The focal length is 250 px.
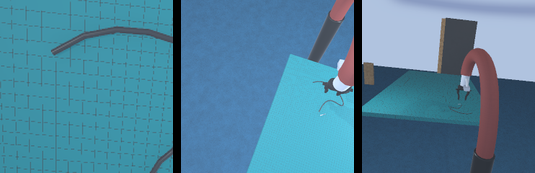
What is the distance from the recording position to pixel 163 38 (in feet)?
0.502

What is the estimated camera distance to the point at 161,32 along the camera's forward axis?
157 millimetres

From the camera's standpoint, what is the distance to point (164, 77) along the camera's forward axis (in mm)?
161

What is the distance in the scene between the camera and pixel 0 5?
0.183m

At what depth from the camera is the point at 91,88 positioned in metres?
0.177

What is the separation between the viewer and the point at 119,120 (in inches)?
6.93

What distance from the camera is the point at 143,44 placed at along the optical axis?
0.161 metres

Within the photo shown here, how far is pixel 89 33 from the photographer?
16.6 centimetres
